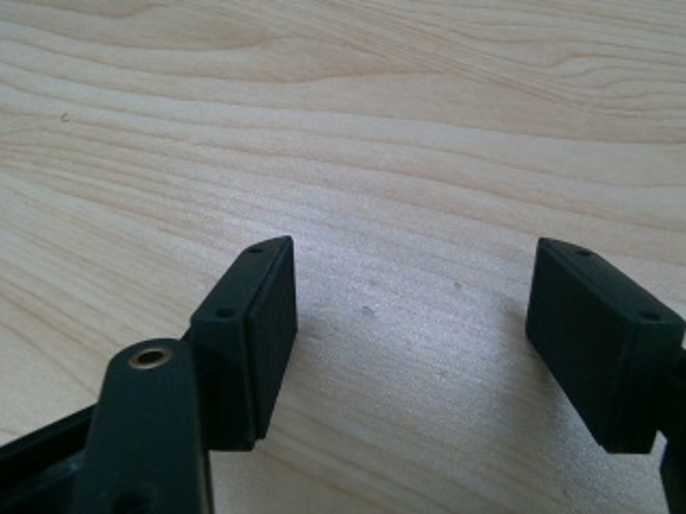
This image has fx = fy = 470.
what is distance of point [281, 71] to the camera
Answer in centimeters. 15.5
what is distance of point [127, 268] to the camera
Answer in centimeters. 12.3
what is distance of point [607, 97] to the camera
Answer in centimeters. 14.0
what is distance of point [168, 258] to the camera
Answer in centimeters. 12.3
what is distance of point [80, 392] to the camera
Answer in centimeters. 10.8
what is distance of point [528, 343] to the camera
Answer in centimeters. 10.4
